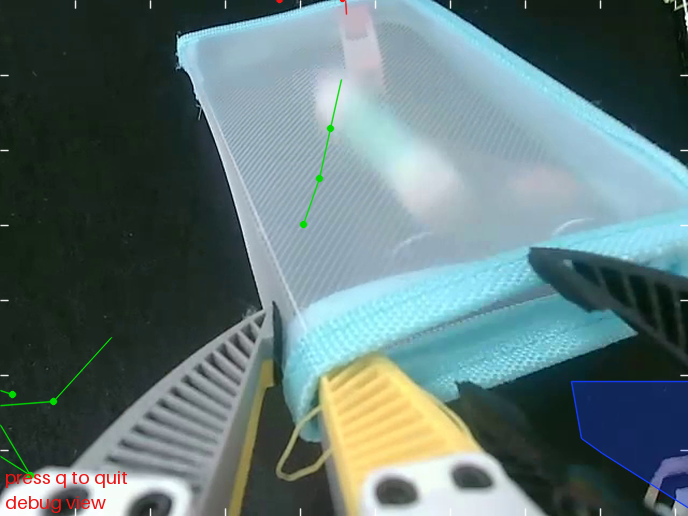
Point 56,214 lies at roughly two hundred sixty-seven millimetres from the camera.
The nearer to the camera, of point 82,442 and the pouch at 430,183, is the pouch at 430,183.
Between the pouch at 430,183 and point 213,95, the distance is one hundred twenty-four millimetres.
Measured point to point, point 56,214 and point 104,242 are thirty millimetres apart.
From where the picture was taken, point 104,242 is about two hundred sixty-five millimetres away.
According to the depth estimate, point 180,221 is two hundred sixty-seven millimetres from the camera.
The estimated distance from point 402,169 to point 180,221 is one hundred twenty-four millimetres.
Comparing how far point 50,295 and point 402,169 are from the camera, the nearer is point 402,169.
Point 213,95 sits two hundred fifty-seven millimetres from the camera.
